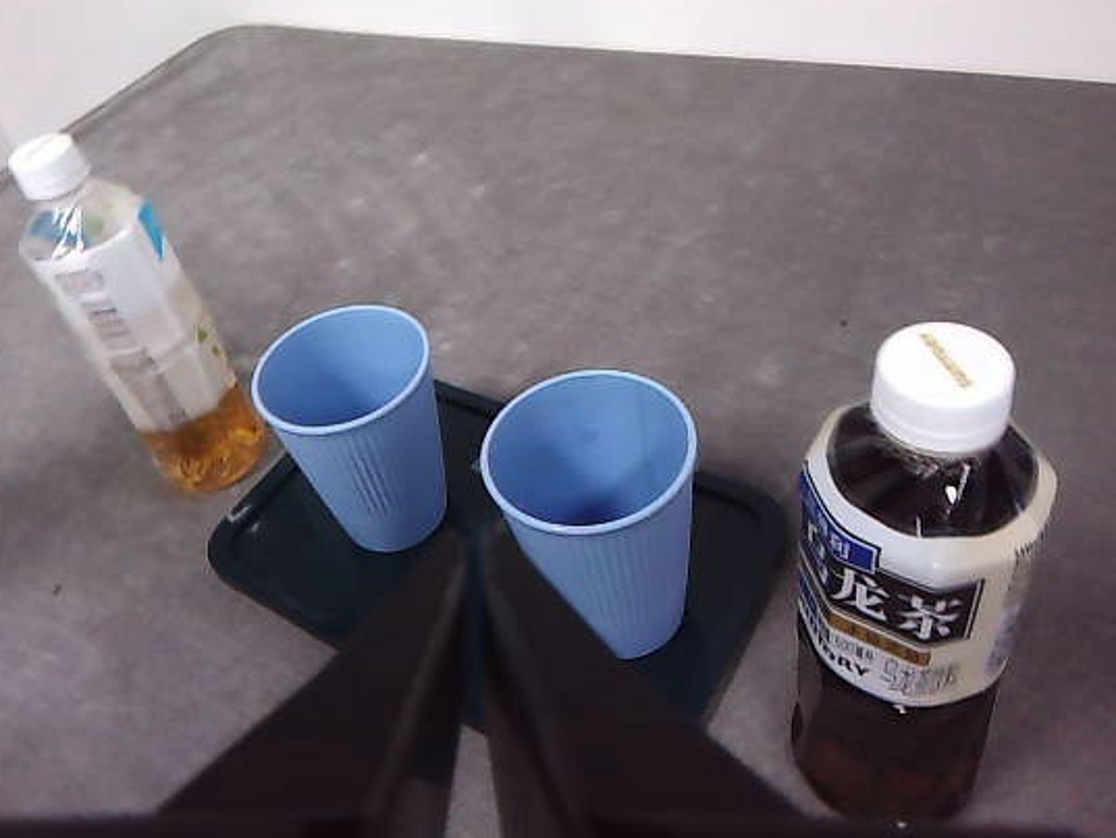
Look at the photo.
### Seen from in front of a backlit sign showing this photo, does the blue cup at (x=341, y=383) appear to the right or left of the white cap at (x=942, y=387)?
Left.

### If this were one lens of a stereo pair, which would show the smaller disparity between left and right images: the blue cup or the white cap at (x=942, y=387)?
The blue cup.

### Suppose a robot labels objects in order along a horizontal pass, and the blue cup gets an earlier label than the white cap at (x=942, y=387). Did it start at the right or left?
Left.

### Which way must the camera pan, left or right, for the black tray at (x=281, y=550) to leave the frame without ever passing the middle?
Right.

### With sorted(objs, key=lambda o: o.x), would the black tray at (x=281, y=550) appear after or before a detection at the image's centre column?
Before.

